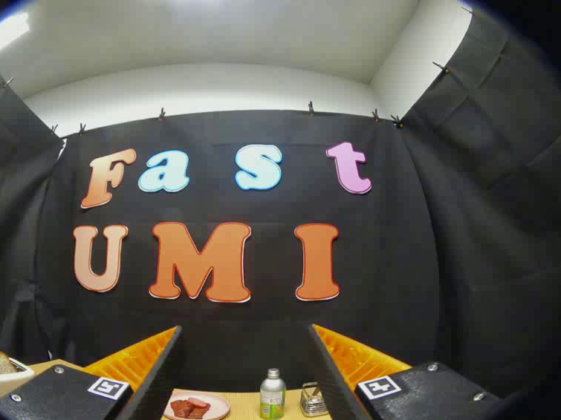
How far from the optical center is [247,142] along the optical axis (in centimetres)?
111.1

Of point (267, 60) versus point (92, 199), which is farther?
point (267, 60)

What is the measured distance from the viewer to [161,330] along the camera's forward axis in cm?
70.2

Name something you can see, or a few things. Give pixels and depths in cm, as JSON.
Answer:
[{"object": "pink plate", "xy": [198, 406], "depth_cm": 41.0}]

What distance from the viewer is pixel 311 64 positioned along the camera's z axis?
6.463ft

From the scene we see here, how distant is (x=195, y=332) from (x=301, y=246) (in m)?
0.521

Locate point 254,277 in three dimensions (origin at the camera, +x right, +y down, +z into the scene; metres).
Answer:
(-0.087, 0.270, 0.813)

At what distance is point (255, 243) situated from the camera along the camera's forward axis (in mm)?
871

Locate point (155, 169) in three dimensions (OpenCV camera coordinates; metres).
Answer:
(-0.561, -0.224, 0.998)

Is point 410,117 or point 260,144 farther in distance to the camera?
point 410,117

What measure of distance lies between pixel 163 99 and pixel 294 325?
1.863 metres

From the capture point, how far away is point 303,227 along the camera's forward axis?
913 millimetres

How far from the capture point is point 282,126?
119.1 cm

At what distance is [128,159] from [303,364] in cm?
129.4

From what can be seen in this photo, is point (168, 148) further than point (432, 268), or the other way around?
point (168, 148)

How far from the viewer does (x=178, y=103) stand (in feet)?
4.963

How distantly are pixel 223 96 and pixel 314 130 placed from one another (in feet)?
2.873

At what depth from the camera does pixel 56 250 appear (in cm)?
79.5
